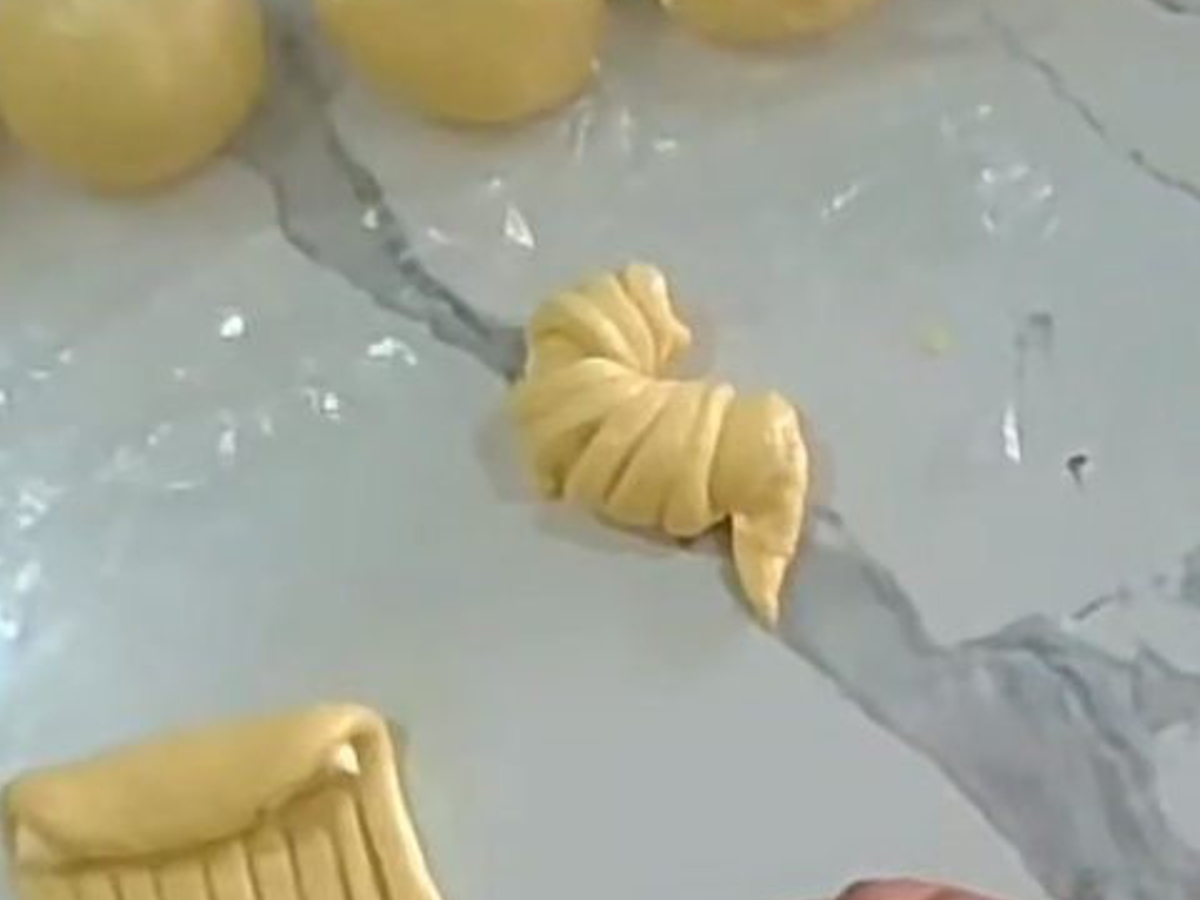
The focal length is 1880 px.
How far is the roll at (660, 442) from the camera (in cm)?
45.2
